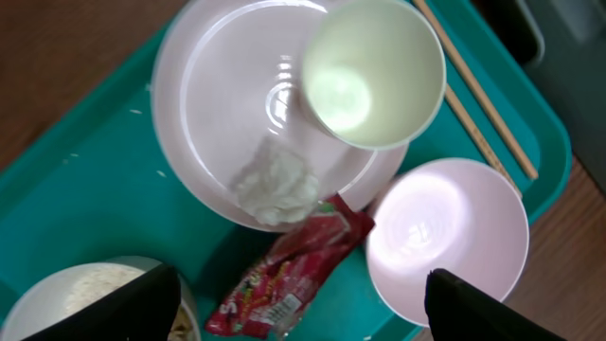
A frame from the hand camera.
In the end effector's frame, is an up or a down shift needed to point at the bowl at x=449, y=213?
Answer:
In the gripper frame, the vertical direction toward the bowl at x=449, y=213 is down.
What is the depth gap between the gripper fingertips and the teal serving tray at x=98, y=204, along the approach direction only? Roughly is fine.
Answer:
About 12 cm.
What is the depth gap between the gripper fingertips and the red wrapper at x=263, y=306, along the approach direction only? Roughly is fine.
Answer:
About 9 cm.
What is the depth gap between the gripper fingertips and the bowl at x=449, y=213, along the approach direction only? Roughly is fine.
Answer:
About 15 cm.
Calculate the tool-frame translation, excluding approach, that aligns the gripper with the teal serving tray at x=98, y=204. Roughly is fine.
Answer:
It's 16 cm to the left and 5 cm down in the gripper's frame.
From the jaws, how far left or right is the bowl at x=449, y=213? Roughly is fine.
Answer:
Something like 12 cm to the right.
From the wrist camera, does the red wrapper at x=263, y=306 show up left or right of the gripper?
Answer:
It's left for the red wrapper at x=263, y=306.
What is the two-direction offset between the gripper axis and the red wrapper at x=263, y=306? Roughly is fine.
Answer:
In the gripper's own frame, pointing the fingers straight at the red wrapper at x=263, y=306 calls for a shift of 3 cm to the left and 12 cm down.
